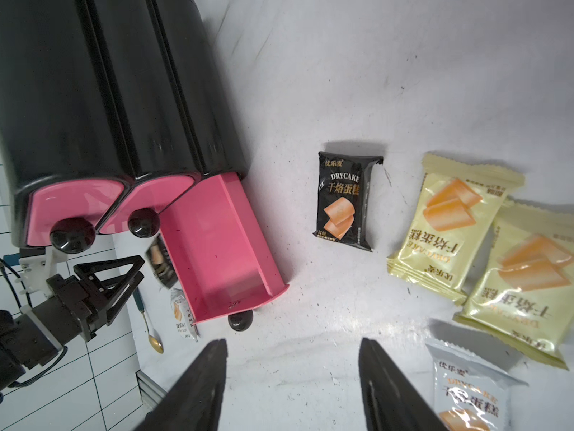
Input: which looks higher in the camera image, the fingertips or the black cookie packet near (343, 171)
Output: The black cookie packet near (343, 171)
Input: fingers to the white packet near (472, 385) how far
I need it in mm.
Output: Roughly 159 millimetres
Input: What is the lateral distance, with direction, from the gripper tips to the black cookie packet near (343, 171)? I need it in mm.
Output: 37 millimetres to the right
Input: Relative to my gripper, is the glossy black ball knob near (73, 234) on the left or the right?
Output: Left
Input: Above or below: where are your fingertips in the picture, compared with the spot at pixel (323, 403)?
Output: Above
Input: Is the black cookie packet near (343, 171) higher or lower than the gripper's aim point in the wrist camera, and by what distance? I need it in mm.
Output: 32 millimetres up
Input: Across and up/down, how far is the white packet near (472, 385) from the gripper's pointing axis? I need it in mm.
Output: 126 millimetres to the right, 89 millimetres down
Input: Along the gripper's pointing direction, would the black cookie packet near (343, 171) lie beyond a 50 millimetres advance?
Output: Yes
